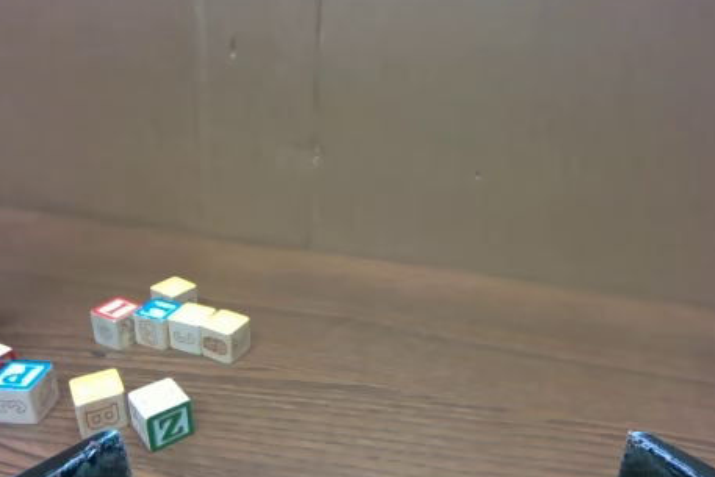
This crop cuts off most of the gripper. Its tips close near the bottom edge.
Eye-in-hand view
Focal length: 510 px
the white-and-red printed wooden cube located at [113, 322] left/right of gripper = left
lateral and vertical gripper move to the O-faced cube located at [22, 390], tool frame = 229 mm to the left, 135 mm down
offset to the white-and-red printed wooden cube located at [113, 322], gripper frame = 213 mm to the left, 138 mm down, 287 mm forward
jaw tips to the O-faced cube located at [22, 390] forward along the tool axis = 194 mm
